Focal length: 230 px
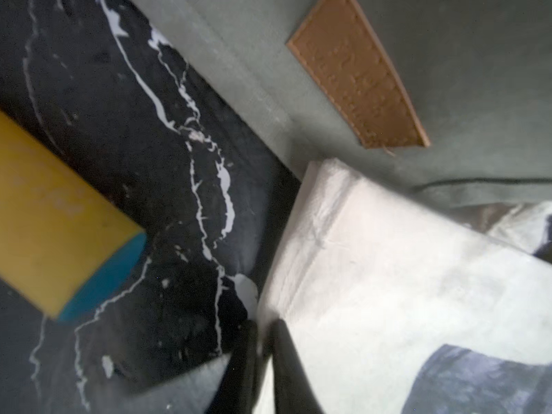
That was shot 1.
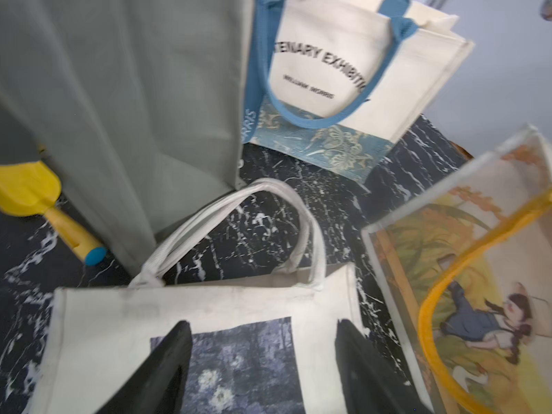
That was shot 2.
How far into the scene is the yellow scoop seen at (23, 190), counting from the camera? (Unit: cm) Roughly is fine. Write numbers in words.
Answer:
Twenty-nine centimetres
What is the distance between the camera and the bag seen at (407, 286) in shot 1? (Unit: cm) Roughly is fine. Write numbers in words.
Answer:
Ten centimetres
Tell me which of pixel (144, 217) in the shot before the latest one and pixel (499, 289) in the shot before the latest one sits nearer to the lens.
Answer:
Pixel (144, 217) in the shot before the latest one
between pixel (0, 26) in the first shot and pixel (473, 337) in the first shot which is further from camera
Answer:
Pixel (473, 337) in the first shot
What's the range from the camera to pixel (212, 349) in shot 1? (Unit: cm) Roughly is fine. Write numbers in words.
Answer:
Nine centimetres
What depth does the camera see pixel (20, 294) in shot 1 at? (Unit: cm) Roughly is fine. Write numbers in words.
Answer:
Seven centimetres
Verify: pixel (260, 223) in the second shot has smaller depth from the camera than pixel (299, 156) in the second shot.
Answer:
Yep
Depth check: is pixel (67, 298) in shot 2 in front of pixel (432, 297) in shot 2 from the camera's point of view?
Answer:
Yep
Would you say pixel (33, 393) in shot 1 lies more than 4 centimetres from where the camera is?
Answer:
Yep
